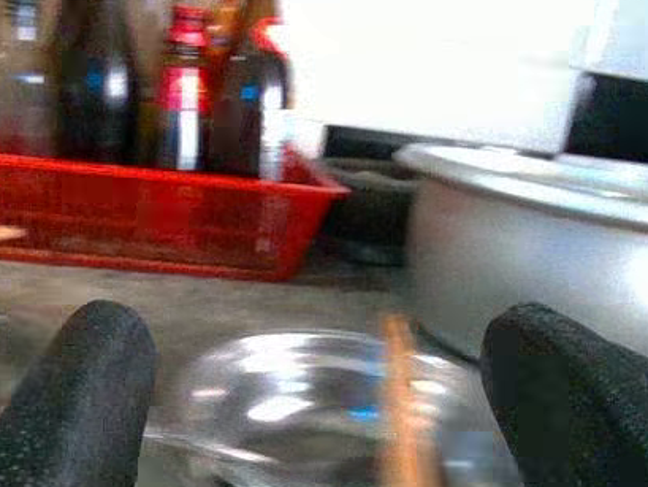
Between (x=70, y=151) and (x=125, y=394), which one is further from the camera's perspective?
(x=70, y=151)

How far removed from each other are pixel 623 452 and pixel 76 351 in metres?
0.063

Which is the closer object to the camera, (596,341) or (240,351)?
(596,341)

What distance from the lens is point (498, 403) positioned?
99 millimetres

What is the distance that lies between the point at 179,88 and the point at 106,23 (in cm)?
8.0

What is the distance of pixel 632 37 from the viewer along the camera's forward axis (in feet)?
2.605

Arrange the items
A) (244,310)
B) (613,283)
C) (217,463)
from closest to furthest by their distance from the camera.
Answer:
(217,463), (613,283), (244,310)

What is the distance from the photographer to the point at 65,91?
19.58 inches

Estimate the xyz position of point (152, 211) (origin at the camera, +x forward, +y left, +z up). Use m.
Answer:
(0.485, 0.132, 0.024)

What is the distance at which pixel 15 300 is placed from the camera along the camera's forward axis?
414 mm

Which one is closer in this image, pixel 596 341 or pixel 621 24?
pixel 596 341

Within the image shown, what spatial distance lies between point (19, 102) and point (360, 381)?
1.126ft

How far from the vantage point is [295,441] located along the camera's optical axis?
0.288 m

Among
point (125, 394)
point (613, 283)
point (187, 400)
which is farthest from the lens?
point (613, 283)

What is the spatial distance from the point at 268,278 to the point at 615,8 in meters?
0.538

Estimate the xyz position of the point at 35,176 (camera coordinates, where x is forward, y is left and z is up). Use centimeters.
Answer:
(45.0, 20.8, 4.8)

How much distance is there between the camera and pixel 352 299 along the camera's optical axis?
53.2 cm

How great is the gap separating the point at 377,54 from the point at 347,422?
1.722 ft

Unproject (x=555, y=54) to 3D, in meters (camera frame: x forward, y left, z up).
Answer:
(0.780, -0.265, 0.217)

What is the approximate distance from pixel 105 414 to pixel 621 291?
376mm

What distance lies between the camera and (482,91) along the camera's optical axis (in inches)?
30.45

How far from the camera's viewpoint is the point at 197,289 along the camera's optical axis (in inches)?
19.38

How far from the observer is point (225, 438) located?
262mm
